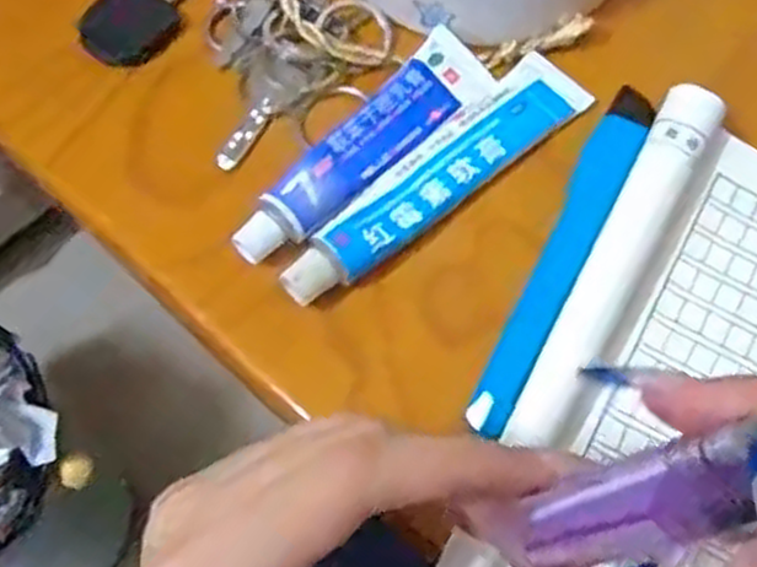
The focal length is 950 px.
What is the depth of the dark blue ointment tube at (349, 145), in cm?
30.7
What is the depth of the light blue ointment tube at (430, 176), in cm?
30.1
